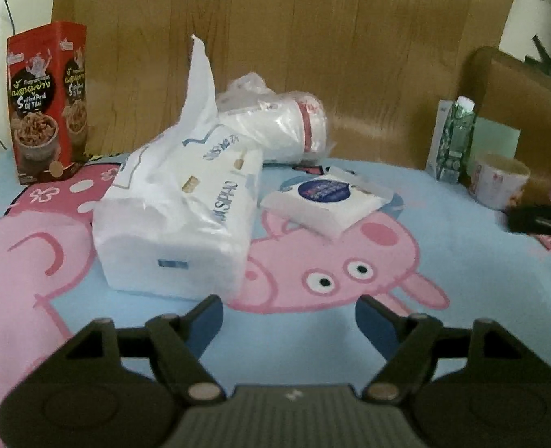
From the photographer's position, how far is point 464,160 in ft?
1.193

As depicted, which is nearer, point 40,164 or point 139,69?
point 40,164

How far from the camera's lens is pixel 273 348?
13.8 cm

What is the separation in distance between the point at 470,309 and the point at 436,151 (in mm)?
287

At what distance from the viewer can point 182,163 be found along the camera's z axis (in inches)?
6.78

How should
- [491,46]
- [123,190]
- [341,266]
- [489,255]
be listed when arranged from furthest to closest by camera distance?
[491,46] → [489,255] → [341,266] → [123,190]

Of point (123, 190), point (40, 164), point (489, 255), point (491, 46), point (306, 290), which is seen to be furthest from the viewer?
point (491, 46)

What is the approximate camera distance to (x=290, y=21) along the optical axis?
33.5 cm

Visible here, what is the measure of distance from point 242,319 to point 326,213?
10.7cm

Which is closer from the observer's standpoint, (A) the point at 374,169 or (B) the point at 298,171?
(B) the point at 298,171

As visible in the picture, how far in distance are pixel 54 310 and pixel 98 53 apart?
38.5cm

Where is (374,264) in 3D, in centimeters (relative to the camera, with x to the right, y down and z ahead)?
(6.8, 2.8, 19.7)

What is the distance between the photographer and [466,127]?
0.345 m

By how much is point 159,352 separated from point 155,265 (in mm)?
77

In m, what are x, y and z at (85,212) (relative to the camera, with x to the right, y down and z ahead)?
(-0.162, -0.009, 0.220)

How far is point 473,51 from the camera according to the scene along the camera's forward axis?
339 millimetres

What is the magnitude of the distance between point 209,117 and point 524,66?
1.729 feet

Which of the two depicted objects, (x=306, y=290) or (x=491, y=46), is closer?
(x=306, y=290)

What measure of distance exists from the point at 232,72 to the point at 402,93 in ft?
0.816

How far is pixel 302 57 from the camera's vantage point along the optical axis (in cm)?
36.4

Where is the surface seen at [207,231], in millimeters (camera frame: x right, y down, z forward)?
(-32, 3, 137)

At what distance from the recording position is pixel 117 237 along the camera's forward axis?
0.134 metres

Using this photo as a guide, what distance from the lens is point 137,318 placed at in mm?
142
